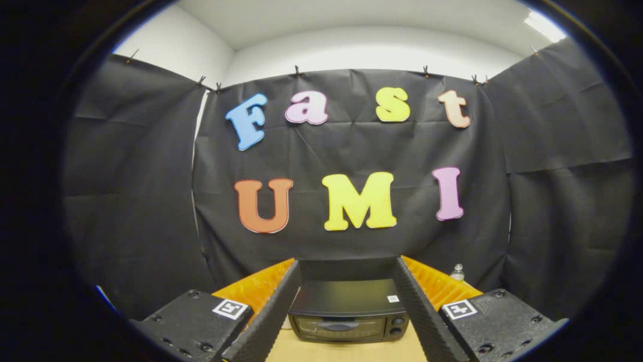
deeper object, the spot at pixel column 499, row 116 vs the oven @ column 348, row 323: spot at pixel column 499, row 116
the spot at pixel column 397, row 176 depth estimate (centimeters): 91.9
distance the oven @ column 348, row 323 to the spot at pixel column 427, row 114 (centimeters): 120.1
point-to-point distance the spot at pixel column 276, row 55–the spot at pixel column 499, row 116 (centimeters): 179.6
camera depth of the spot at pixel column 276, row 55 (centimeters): 132.4
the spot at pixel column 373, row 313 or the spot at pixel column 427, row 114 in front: spot at pixel column 373, row 313
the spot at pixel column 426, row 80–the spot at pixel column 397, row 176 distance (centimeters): 85.8
